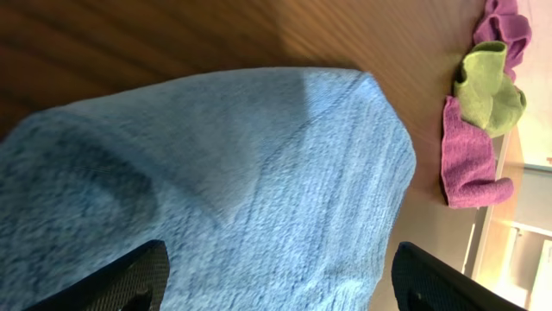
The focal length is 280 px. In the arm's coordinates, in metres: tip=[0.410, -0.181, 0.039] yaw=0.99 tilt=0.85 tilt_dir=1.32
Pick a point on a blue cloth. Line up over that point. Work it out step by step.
Blue cloth: pixel (242, 164)
Going straight down, the gripper lands at: (199, 215)
Error right in the image ≈ 0.024 m
Error up in the image ≈ 0.020 m
Image right, in the arm's axes = (cos(yaw), sin(yaw)) = (cos(0.99), sin(0.99)) = (0.549, 0.836)
Image up, in the arm's axes = (-sin(yaw), cos(yaw)) = (-0.836, 0.549)
Move = error right · image right + error up · image up = 0.024 · (0.549, 0.836) + 0.020 · (-0.836, 0.549) = (-0.004, 0.031) m
Target = tip + move = (0.410, -0.181) + (-0.004, 0.031) = (0.406, -0.150) m
Distance to move = √((-0.004)² + 0.031²) = 0.031 m
Lined up already (within 0.02 m)? 0.031 ≥ 0.02, so no
